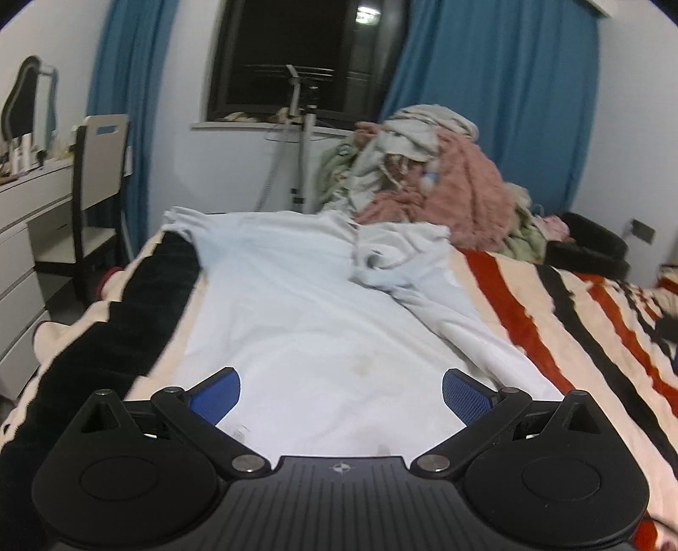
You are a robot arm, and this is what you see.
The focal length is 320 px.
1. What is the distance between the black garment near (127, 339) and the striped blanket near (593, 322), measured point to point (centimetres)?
approx 83.0 centimetres
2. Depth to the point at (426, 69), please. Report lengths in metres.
The point at (426, 69) sits about 1.286 metres away.
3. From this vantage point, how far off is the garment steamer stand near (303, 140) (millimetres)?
About 1218 millimetres.
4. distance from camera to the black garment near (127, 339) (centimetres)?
Looks like 26.5 centimetres.
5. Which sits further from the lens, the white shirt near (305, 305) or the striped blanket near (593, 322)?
The striped blanket is further.
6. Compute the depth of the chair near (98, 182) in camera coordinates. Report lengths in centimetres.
I'd say 86.2 centimetres.
